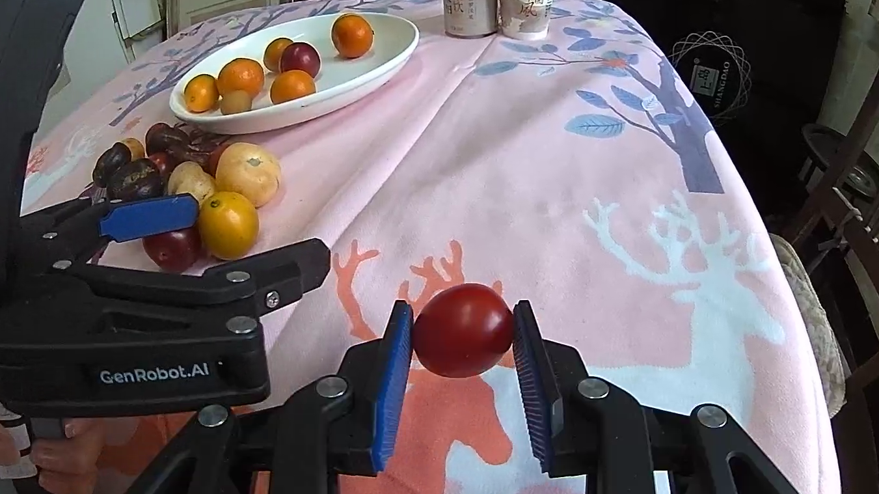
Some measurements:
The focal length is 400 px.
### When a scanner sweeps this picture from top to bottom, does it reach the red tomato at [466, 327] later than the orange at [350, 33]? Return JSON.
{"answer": "yes"}

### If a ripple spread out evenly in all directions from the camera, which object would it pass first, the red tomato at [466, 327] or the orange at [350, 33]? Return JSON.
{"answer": "the red tomato"}

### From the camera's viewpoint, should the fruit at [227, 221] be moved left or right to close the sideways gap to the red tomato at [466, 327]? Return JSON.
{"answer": "right"}

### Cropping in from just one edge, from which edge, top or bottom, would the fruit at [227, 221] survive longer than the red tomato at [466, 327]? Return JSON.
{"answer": "bottom"}

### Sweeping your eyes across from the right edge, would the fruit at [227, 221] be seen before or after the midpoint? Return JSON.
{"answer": "after"}

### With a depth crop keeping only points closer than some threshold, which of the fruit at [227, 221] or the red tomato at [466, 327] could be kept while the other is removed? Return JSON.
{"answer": "the red tomato"}

